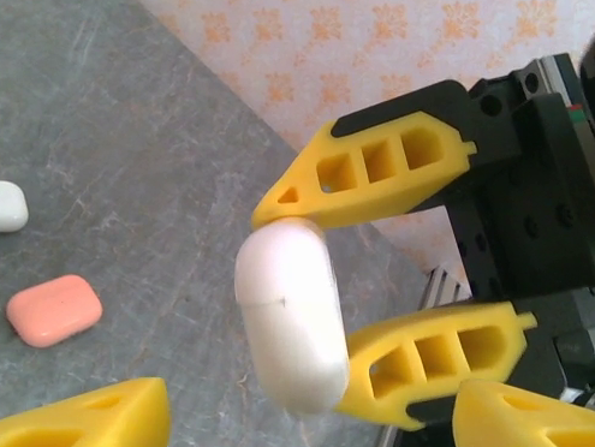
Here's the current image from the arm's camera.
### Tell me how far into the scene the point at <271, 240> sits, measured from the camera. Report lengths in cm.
approximately 10 cm

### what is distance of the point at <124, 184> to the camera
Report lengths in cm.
approximately 48 cm

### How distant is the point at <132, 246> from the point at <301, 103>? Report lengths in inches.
approximately 16 in

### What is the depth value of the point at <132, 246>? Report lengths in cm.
approximately 44 cm

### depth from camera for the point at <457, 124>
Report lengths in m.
approximately 0.13 m

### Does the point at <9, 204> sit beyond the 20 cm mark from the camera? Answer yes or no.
yes

